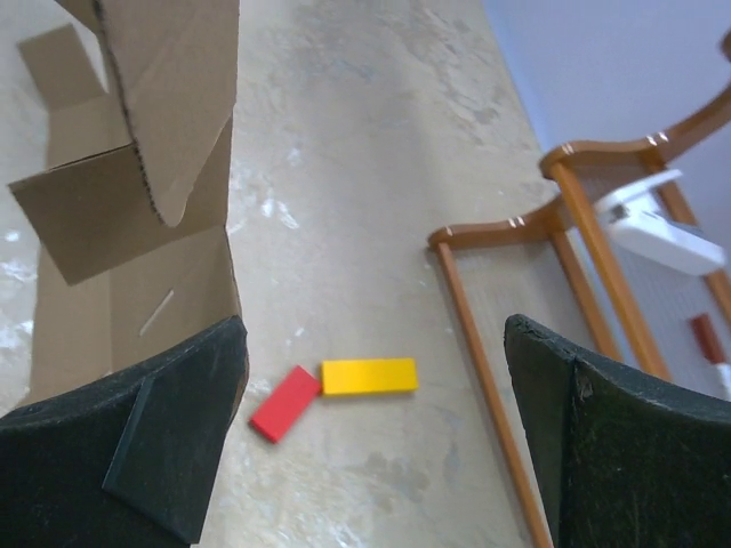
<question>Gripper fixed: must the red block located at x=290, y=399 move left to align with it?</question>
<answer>Nope</answer>
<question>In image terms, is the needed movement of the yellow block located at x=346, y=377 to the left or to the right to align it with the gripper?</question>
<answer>right</answer>
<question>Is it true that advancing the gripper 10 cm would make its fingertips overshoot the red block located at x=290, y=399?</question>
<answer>Yep</answer>
